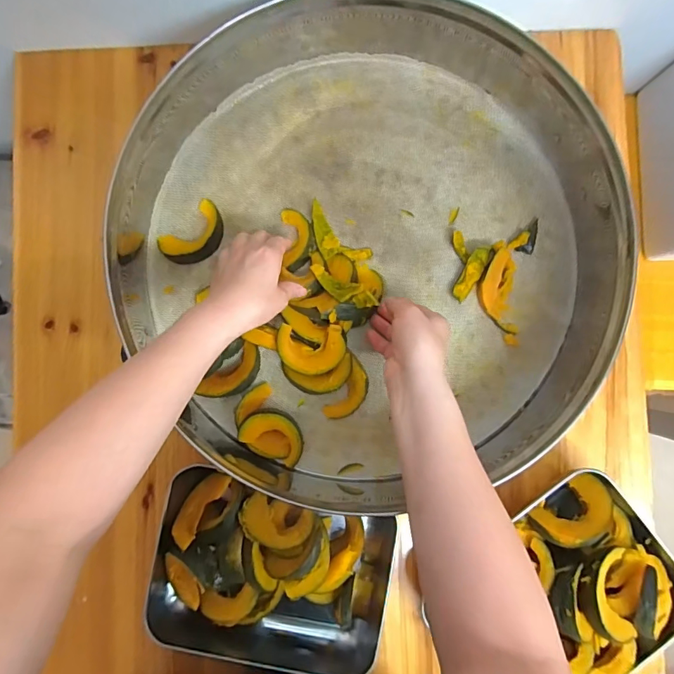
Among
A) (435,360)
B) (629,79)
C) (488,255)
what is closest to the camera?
(435,360)

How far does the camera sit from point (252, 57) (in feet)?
1.684

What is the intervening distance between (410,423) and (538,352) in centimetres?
23.3

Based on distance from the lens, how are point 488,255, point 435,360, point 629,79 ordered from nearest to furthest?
1. point 435,360
2. point 488,255
3. point 629,79

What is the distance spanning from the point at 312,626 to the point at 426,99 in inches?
25.24

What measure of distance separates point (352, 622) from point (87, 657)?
0.316m

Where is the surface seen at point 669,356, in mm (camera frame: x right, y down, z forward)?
(523, 30, 697)

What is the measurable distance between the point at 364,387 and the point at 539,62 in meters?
0.369

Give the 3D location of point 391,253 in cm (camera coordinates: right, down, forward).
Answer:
(6.5, -10.1, 51.8)

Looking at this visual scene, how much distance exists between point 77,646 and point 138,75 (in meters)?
0.695

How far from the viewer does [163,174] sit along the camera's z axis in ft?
1.621

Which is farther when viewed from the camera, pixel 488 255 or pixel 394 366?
pixel 488 255

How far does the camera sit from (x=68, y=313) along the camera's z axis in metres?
0.520

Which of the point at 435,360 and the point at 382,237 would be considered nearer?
the point at 435,360

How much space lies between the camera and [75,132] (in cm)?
52.4

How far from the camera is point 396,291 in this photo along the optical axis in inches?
20.32

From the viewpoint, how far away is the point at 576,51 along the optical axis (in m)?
0.535

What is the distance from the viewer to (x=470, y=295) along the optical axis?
510 millimetres

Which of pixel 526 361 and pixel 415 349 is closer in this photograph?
pixel 415 349

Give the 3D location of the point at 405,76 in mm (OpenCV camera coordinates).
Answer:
(82, -312, 512)

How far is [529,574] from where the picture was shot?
1.009 feet

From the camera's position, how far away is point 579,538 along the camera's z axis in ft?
1.491

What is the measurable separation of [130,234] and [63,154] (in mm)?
178
